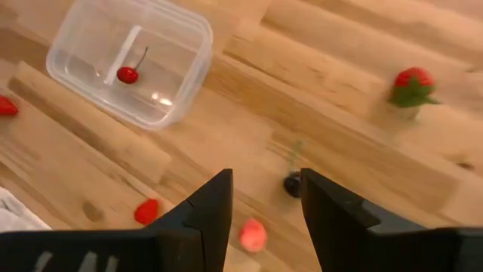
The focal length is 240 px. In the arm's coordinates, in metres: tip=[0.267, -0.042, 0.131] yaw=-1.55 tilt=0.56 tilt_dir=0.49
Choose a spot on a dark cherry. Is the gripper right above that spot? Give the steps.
Dark cherry: at (293, 183)
Spot straight below the gripper: (296, 172)
Error right in the picture ≈ -0.003 m
Error up in the picture ≈ -0.011 m
Picture right, in the arm's axes = (cos(yaw), sin(yaw)) = (cos(-1.55), sin(-1.55)) = (0.021, -1.000)
Picture up, in the arm's axes = (-sin(yaw), cos(yaw)) = (1.000, 0.021)
Move = error right * picture right + error up * picture up = -0.003 * (0.021, -1.000) + (-0.011) * (1.000, 0.021) = (-0.011, 0.003) m
Target = tip + move = (0.267, -0.042) + (-0.011, 0.003) = (0.256, -0.039) m
Length of the move = sqrt((-0.011)^2 + 0.003^2) = 0.011 m
Lined up (within 0.02 m)? 0.011 < 0.02, so yes
